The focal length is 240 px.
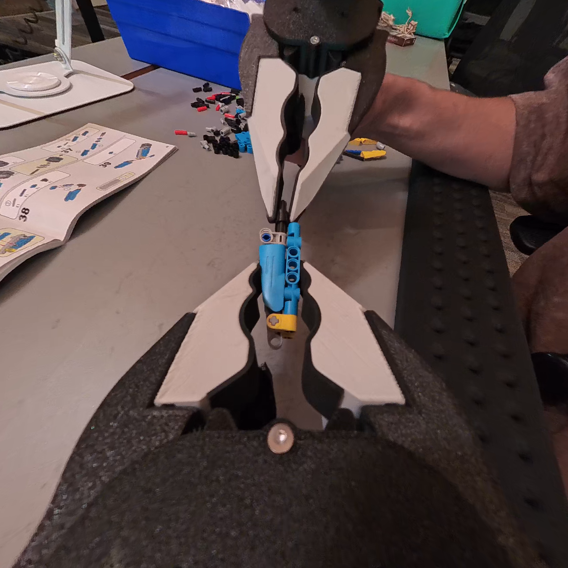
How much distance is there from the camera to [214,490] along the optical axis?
0.044m

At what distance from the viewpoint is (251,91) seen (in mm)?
147

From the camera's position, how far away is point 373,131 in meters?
0.260

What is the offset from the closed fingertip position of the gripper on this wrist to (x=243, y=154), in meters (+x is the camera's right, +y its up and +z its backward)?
(-0.056, 0.161, -0.171)

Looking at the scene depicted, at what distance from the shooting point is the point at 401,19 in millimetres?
951

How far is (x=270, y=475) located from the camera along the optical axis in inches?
1.81

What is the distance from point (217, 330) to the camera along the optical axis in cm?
8.4

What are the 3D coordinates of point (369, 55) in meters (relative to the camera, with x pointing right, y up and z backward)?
(0.053, 0.142, -0.148)

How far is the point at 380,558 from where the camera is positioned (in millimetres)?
37

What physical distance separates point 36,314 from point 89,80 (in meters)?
0.435

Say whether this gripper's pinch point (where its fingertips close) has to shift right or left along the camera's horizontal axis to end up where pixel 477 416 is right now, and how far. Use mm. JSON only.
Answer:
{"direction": "right", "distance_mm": 120}

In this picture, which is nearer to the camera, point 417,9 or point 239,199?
point 239,199

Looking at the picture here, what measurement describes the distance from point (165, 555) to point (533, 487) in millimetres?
193

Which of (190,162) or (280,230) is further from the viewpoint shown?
(190,162)

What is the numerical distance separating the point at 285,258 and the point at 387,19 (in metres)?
1.318

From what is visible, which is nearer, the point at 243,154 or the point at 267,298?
the point at 267,298

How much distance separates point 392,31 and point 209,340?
129.9cm

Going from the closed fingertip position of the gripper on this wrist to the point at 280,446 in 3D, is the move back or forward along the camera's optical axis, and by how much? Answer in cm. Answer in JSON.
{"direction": "back", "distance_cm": 10.1}

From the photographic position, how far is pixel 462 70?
39.78 inches

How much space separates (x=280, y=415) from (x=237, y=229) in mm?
173

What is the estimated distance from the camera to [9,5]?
5.756ft

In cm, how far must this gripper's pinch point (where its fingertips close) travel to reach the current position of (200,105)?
38.1

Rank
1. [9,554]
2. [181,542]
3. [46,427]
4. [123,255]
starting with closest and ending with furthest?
[181,542] → [9,554] → [46,427] → [123,255]

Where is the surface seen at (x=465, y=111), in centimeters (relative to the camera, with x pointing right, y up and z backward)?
(19.6, 18.7, -25.7)

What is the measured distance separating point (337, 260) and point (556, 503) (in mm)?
200

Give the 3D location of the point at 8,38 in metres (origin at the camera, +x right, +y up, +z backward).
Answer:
(-2.082, 1.852, -1.798)

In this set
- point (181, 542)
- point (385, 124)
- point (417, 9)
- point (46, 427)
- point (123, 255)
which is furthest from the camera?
point (417, 9)
